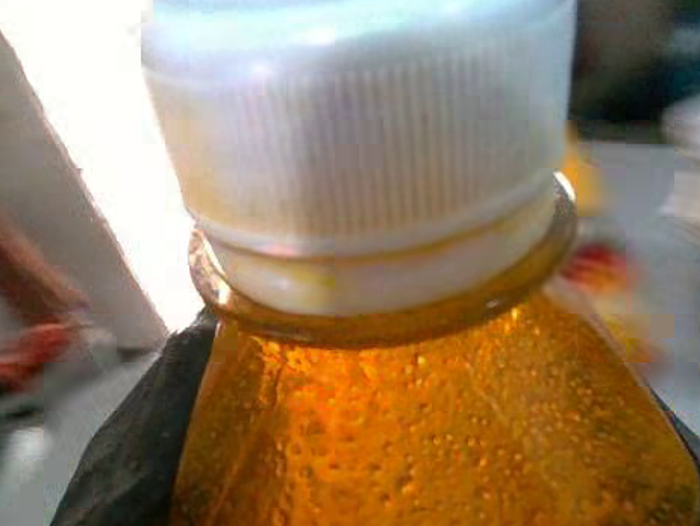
depth of the spot at (275, 90)	6 centimetres.
the spot at (475, 82) depth	6 centimetres.
the spot at (293, 416) depth estimate	6 centimetres.
distance camera to the spot at (461, 68)	6 centimetres.
the spot at (576, 387) distance to camera	6 centimetres.
the spot at (529, 350) depth value	6 centimetres.
distance camera to the spot at (296, 323)	6 centimetres.
the spot at (576, 387) → the spot at (275, 90) length	4 centimetres.
